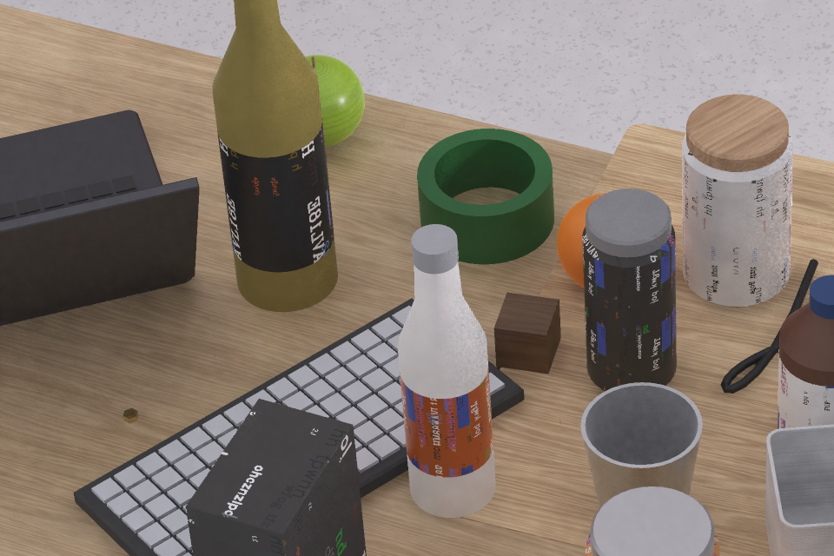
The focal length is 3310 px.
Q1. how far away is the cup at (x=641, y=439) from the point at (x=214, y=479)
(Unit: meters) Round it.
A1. 0.3

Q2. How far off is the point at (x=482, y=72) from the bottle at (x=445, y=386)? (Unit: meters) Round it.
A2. 1.5

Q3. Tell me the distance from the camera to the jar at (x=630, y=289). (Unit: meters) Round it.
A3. 2.3

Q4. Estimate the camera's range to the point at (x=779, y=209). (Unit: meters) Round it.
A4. 2.4

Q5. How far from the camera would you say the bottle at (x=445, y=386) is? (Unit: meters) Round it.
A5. 2.2

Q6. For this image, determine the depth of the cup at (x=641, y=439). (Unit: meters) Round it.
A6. 2.3

